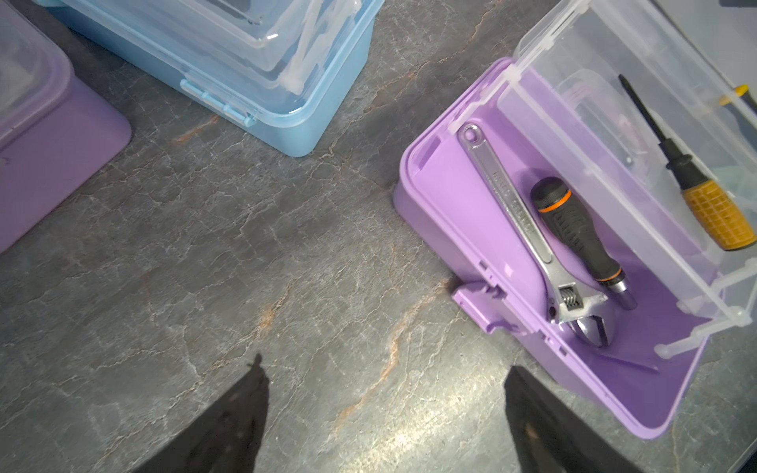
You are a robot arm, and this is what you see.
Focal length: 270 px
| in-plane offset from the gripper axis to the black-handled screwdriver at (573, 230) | 18.4 cm right, then 2.4 cm down |
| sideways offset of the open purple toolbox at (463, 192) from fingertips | 8.5 cm right |
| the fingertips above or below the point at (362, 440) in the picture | above |
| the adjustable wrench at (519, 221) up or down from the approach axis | down |
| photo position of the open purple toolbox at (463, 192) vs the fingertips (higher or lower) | higher |
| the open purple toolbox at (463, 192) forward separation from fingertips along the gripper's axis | 19.7 cm |
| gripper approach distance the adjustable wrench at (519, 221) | 18.3 cm |
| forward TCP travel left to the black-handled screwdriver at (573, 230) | 16.5 cm |
